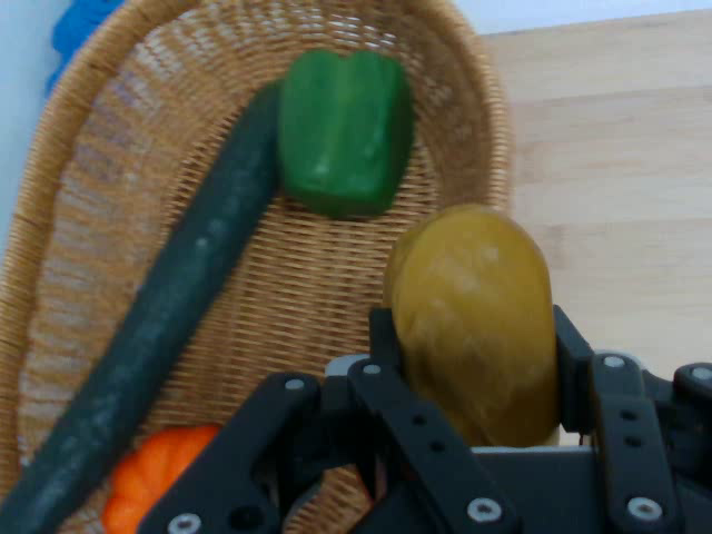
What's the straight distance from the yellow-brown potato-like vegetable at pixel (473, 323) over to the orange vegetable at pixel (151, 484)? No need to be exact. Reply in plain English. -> The yellow-brown potato-like vegetable at pixel (473, 323) and the orange vegetable at pixel (151, 484) sit about 249 millimeters from each other.
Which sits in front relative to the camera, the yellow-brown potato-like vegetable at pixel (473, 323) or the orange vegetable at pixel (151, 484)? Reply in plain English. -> Looking at the yellow-brown potato-like vegetable at pixel (473, 323) and the orange vegetable at pixel (151, 484), the camera sits closer to the yellow-brown potato-like vegetable.
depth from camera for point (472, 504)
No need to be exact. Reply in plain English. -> The distance from the camera to point (472, 504) is 95 millimeters.
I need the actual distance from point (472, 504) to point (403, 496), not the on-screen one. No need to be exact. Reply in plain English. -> Taking depth into account, point (472, 504) and point (403, 496) are 15 millimeters apart.
